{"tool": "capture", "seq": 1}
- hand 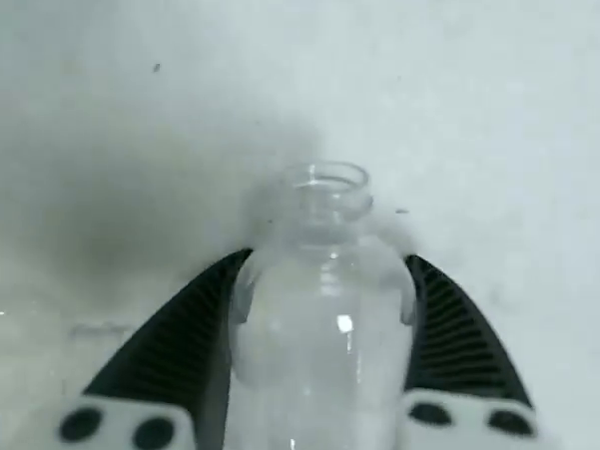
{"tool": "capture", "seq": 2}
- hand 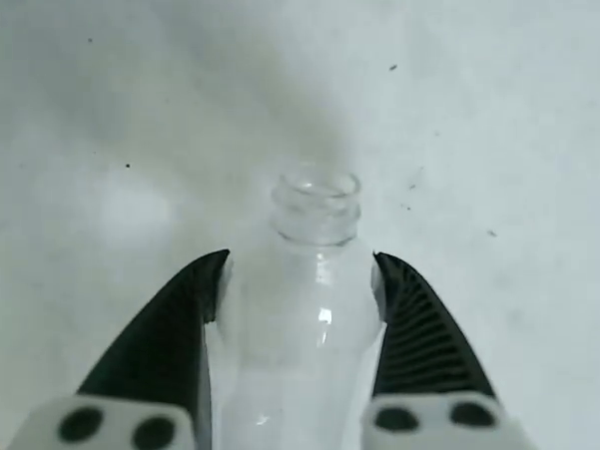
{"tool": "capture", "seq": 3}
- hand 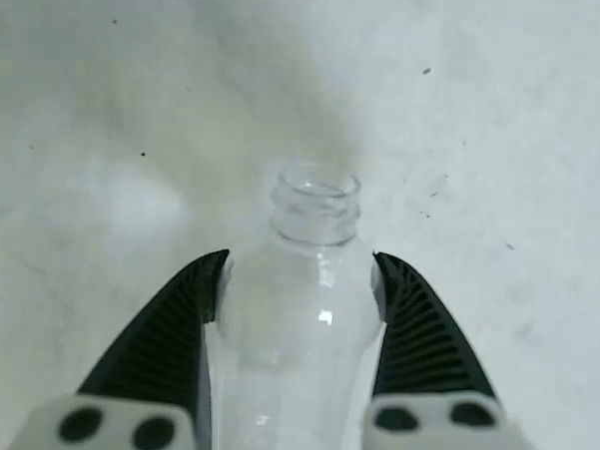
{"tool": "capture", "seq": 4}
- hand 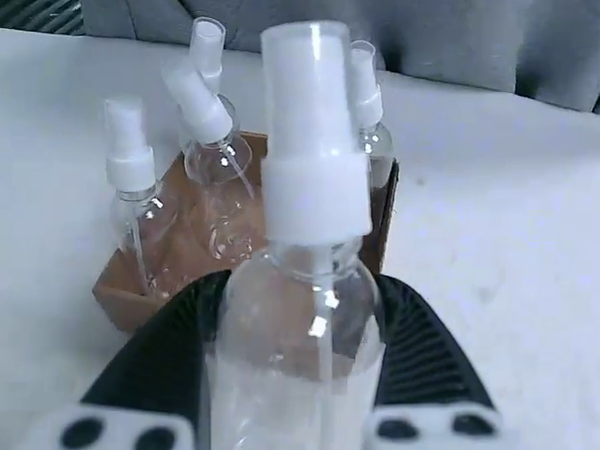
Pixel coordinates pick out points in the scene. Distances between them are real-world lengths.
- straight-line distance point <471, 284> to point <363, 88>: 16.5 centimeters
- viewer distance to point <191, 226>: 34.1 centimeters
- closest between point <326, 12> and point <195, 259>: point <195, 259>
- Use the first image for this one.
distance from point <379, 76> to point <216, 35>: 3.6 centimeters
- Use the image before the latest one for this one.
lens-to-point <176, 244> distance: 14.8 centimeters
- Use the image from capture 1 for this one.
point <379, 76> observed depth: 9.8 centimeters
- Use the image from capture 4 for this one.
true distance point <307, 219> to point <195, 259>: 23.6 centimeters
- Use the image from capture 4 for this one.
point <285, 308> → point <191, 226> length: 24.3 centimeters
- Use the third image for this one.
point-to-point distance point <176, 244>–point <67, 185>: 3.7 centimeters
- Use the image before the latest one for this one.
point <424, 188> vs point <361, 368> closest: point <424, 188>
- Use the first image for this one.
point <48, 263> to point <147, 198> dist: 3.2 centimeters
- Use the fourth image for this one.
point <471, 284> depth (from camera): 31.3 centimeters
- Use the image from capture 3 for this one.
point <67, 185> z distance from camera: 14.0 centimeters
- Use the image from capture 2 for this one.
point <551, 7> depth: 12.0 centimeters
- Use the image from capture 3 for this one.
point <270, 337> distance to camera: 15.4 centimeters
